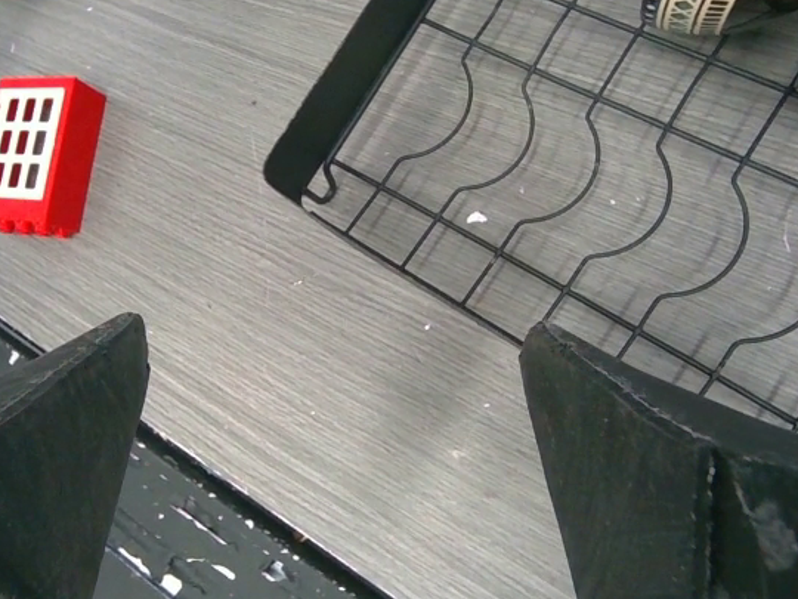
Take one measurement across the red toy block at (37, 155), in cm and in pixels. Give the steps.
True size: about 10.1 cm
Opposite edges: (22, 232), (53, 77)
Apparent size = sqrt((53 - 22)^2 + (232 - 77)^2) = 158 px
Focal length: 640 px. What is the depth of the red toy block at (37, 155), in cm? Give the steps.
Depth = focal length * true size / apparent size = 640 * 10.1 / 158 = 40.9 cm
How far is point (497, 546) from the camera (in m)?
0.307
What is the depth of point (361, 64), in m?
0.319
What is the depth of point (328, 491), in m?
0.338
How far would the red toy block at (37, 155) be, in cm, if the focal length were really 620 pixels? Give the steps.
Depth = focal length * true size / apparent size = 620 * 10.1 / 158 = 39.6 cm
